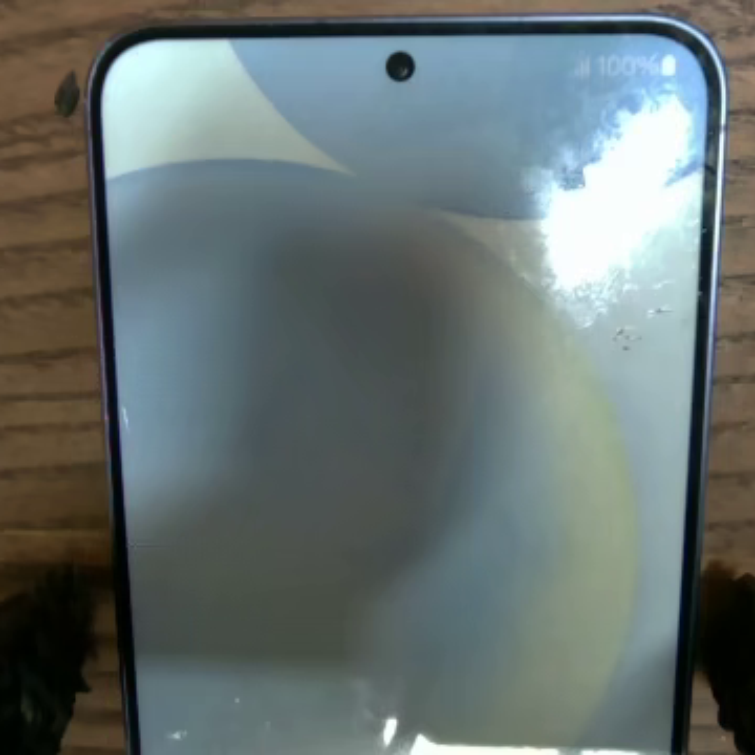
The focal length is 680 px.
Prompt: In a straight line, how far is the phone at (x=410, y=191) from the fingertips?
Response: 0.058 metres

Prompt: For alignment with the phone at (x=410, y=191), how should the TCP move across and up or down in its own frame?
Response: right by 0.001 metres; up by 0.056 metres

